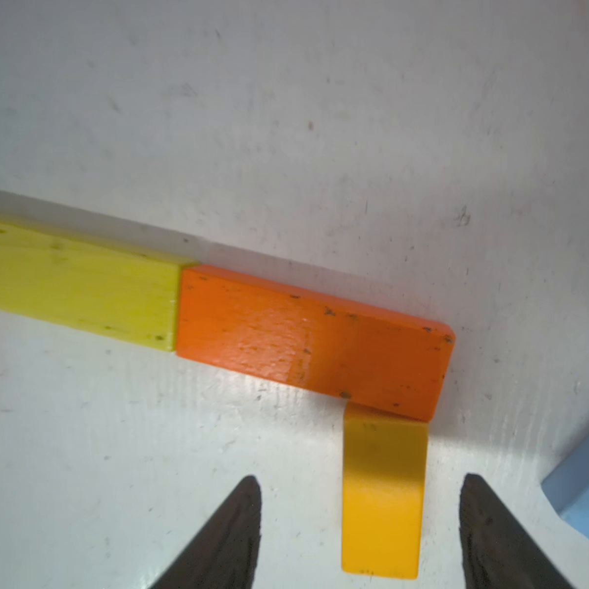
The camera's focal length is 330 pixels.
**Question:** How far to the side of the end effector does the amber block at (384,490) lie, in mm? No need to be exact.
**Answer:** 10 mm to the right

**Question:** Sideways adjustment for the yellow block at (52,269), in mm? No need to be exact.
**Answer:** 96 mm to the left

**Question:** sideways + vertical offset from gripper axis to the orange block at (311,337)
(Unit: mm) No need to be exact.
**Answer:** 13 mm to the left and 33 mm up

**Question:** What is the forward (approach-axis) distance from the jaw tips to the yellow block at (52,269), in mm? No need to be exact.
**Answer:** Approximately 35 mm

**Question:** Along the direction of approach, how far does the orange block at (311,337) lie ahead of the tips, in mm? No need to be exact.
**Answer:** Approximately 27 mm

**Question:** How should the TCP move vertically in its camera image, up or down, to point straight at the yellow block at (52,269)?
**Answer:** Up

